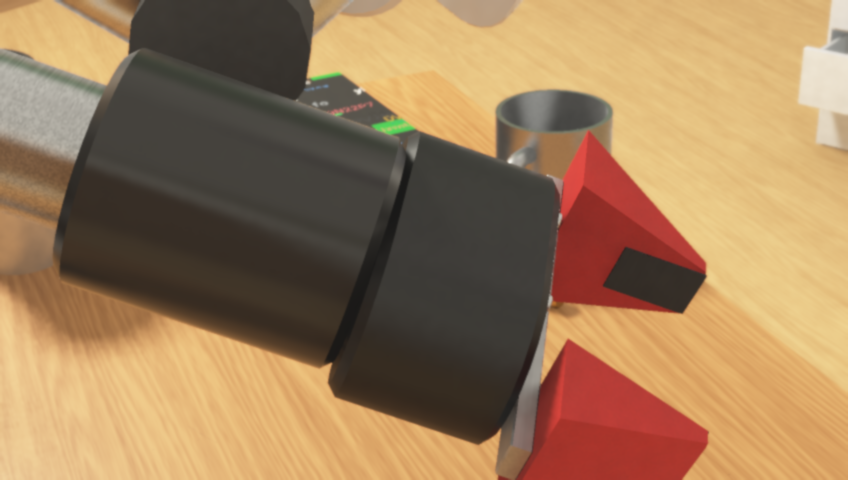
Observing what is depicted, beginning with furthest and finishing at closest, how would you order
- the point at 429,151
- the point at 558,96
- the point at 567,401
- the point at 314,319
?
the point at 558,96
the point at 429,151
the point at 314,319
the point at 567,401

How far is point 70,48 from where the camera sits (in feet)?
11.30

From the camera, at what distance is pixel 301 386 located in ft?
2.22

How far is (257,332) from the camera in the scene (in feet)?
1.17

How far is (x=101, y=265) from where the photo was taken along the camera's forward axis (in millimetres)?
346

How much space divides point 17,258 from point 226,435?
21.5cm

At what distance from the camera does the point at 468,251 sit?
34.9 centimetres

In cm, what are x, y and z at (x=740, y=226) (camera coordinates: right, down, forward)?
(57.5, -2.5, 246.8)

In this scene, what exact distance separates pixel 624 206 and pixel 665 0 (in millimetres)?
3369

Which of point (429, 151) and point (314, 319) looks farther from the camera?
point (429, 151)

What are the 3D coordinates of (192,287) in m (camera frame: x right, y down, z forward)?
(-0.059, 0.012, 0.346)

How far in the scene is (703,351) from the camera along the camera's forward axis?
27.29 inches

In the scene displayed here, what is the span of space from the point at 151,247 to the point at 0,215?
457 millimetres

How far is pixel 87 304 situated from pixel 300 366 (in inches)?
5.58

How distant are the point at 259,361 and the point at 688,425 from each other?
37.8 centimetres

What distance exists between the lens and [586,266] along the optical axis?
408mm

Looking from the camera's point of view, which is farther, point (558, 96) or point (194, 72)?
point (558, 96)

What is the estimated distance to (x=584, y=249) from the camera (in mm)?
404

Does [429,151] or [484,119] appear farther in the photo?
[484,119]

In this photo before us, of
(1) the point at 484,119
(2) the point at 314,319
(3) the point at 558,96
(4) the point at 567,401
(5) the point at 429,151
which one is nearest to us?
(4) the point at 567,401

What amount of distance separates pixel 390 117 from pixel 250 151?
0.61 m

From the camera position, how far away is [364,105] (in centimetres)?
97.1

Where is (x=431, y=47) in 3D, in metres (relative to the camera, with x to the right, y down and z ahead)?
(0.019, -0.478, 3.373)
